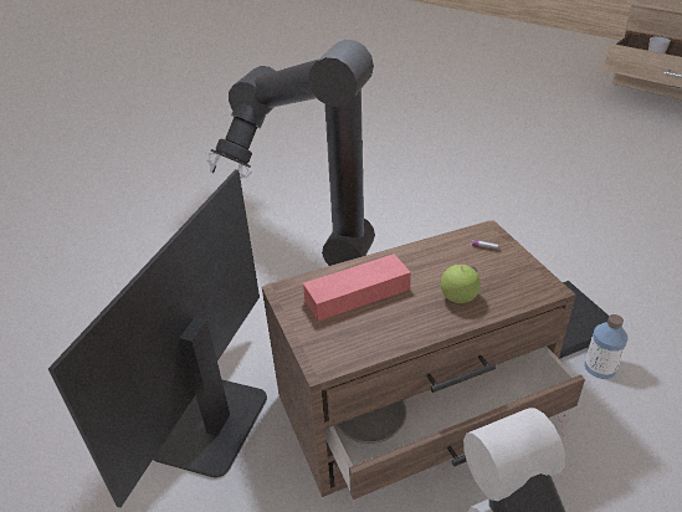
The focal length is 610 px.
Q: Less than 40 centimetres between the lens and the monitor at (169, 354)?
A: No
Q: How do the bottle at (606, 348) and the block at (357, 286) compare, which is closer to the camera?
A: The block
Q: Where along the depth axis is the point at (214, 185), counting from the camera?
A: 202.9 centimetres
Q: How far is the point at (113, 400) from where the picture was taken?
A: 92.2 centimetres
